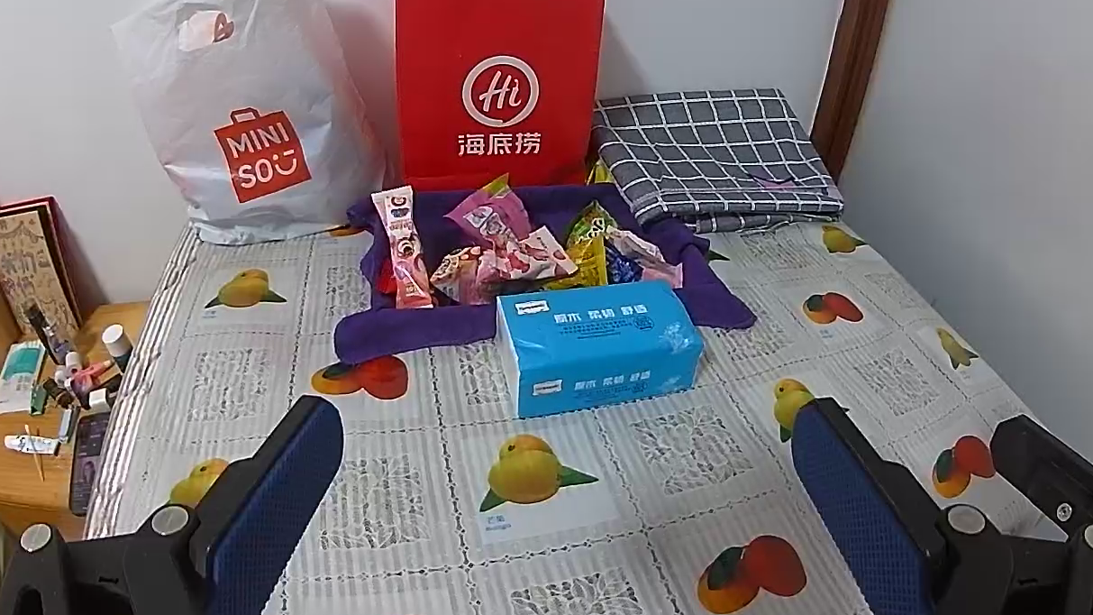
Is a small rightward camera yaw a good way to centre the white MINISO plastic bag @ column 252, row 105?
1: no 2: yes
1
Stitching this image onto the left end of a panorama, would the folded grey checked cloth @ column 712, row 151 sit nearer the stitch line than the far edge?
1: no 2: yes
2
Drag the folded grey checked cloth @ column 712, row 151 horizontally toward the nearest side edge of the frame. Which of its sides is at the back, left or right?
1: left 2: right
1
